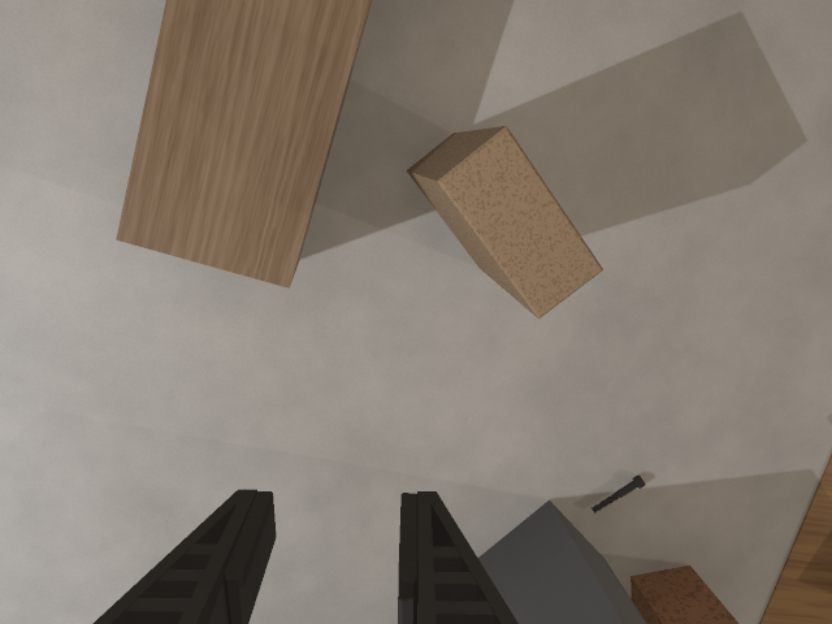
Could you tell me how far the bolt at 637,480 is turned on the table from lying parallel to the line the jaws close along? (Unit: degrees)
34
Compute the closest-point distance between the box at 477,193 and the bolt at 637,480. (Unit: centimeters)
14.1
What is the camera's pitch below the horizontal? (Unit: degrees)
73
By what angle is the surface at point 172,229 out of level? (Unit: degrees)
0
